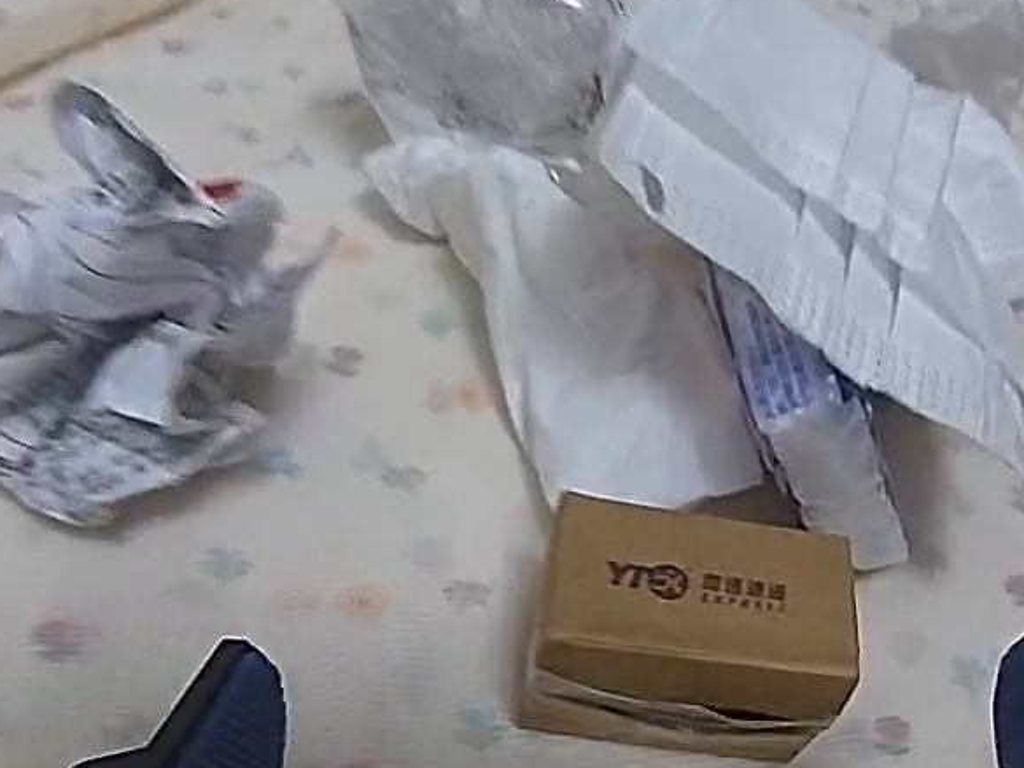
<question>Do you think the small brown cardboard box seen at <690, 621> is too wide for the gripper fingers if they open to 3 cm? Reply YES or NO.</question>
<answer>YES</answer>
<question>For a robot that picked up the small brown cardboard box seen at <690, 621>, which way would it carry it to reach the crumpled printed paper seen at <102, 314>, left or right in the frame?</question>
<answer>left</answer>
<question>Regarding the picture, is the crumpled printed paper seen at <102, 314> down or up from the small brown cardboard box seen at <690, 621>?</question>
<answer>up</answer>
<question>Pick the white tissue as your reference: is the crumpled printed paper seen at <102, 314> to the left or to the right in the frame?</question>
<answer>left</answer>
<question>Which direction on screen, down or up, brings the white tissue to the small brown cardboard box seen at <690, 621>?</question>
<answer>down</answer>
